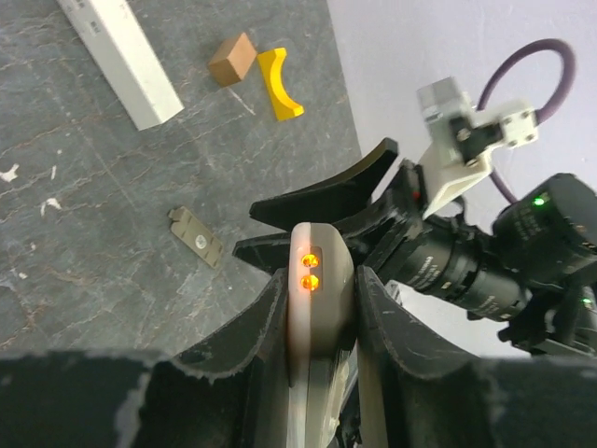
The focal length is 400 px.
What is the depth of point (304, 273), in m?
0.121
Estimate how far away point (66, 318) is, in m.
0.219
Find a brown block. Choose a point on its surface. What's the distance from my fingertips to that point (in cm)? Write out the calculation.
Where the fingertips would meet: at (324, 275), depth ≈ 14.9 cm
Brown block: at (229, 65), depth ≈ 35.8 cm
Ahead = object depth - fingertip depth = 35.8 - 14.9 = 20.9 cm
Right of the fingertips ≈ -8.8 cm
Down from the fingertips ≈ -16.1 cm
Distance = sqrt(ahead^2 + right^2 + down^2) = sqrt(20.9^2 + (-8.8)^2 + (-16.1)^2) = 27.8 cm
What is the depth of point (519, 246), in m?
0.255
